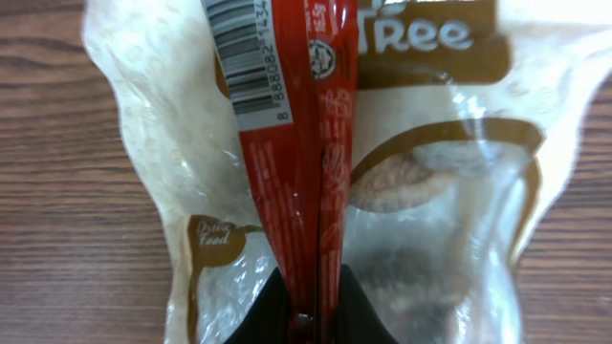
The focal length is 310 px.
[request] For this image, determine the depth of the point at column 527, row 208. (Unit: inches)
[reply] 4.1 inches
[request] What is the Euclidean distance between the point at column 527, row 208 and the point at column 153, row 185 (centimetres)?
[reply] 13.1 centimetres
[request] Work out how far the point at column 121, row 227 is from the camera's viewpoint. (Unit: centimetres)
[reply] 12.5 centimetres
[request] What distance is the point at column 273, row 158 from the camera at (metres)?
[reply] 0.075 metres
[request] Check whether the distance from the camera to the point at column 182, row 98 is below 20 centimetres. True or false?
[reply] True
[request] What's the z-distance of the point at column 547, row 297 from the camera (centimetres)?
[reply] 11.3 centimetres
